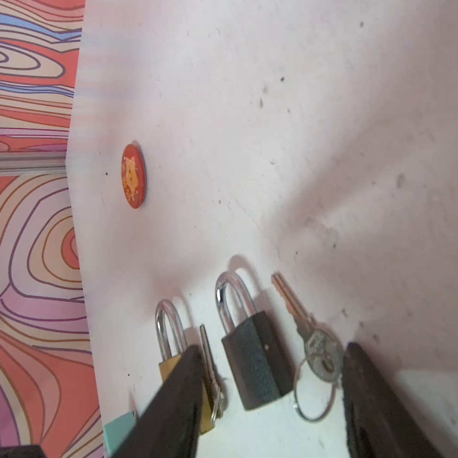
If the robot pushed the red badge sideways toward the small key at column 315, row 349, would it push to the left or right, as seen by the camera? right
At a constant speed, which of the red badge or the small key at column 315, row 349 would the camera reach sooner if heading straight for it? the small key
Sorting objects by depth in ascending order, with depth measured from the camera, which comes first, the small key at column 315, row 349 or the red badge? the small key
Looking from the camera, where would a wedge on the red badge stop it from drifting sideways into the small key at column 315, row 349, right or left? right
